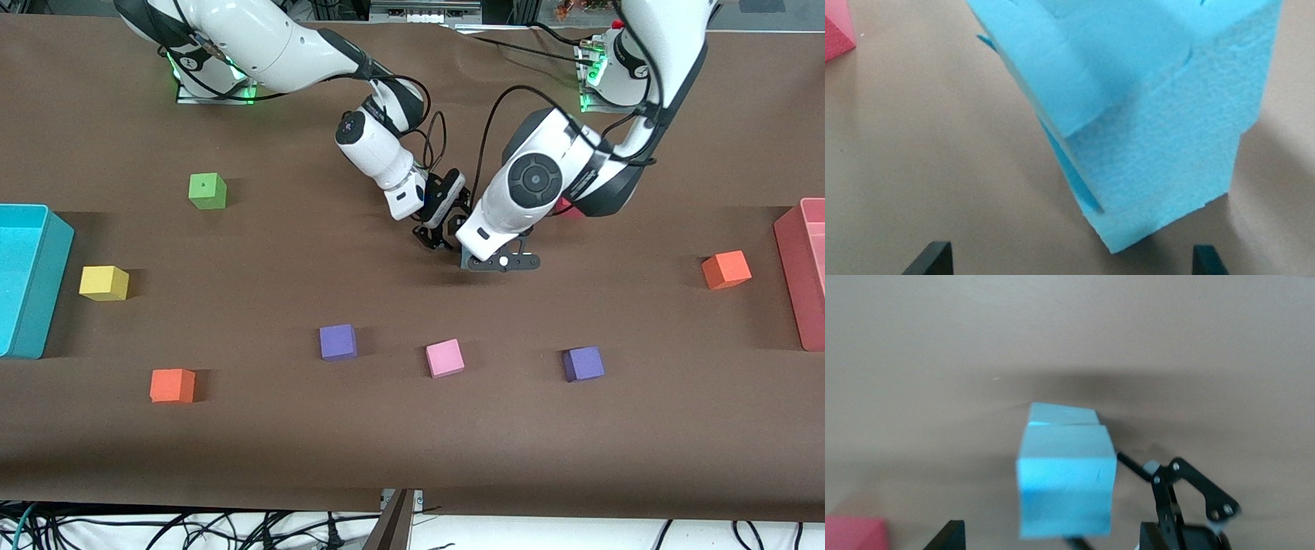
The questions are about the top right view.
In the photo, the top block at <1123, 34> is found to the right of the gripper.
